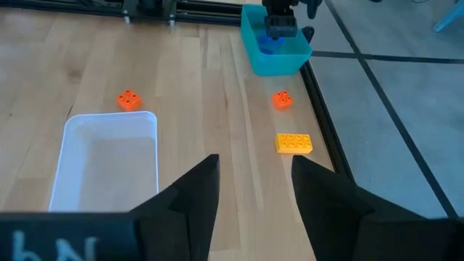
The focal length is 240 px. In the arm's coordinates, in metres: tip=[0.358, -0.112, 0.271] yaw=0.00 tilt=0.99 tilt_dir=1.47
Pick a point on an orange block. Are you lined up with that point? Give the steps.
Orange block: at (129, 101)
Going straight down, the gripper lands at: (207, 257)
Gap right in the image ~ -0.162 m
Gap up in the image ~ 0.245 m
Image right, in the arm's axes = (cos(yaw), sin(yaw)) = (cos(0.00), sin(0.00)) = (1.000, 0.000)
Image up, in the arm's axes = (-sin(yaw), cos(yaw)) = (0.000, 1.000)
Move = gap right * image right + gap up * image up = -0.162 * (1.000, 0.000) + 0.245 * (0.000, 1.000) = (-0.162, 0.245) m
New position = tip + move = (0.358, -0.112) + (-0.162, 0.245) = (0.196, 0.133) m
Distance to move = sqrt((-0.162)**2 + 0.245**2) = 0.294 m
Lined up (within 0.02 m)? 0.294 >= 0.02, so no
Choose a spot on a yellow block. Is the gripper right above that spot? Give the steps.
Yellow block: at (292, 143)
Going straight down, the gripper lands at: (207, 257)
Gap right in the image ~ 0.142 m
Gap up in the image ~ 0.189 m
Image right, in the arm's axes = (cos(yaw), sin(yaw)) = (cos(0.00), sin(0.00)) = (1.000, 0.000)
Image up, in the arm's axes = (-sin(yaw), cos(yaw)) = (0.000, 1.000)
Move = gap right * image right + gap up * image up = 0.142 * (1.000, 0.000) + 0.189 * (0.000, 1.000) = (0.142, 0.189) m
New position = tip + move = (0.358, -0.112) + (0.142, 0.189) = (0.500, 0.077) m
Distance to move = sqrt(0.142**2 + 0.189**2) = 0.236 m
Lined up (within 0.02 m)? 0.236 >= 0.02, so no
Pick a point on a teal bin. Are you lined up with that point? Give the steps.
Teal bin: at (278, 56)
Going straight down, the gripper lands at: (207, 257)
Gap right in the image ~ 0.117 m
Gap up in the image ~ 0.370 m
Image right, in the arm's axes = (cos(yaw), sin(yaw)) = (cos(0.00), sin(0.00)) = (1.000, 0.000)
Image up, in the arm's axes = (-sin(yaw), cos(yaw)) = (0.000, 1.000)
Move = gap right * image right + gap up * image up = 0.117 * (1.000, 0.000) + 0.370 * (0.000, 1.000) = (0.117, 0.370) m
New position = tip + move = (0.358, -0.112) + (0.117, 0.370) = (0.475, 0.258) m
Distance to move = sqrt(0.117**2 + 0.370**2) = 0.388 m
Lined up (within 0.02 m)? 0.388 >= 0.02, so no
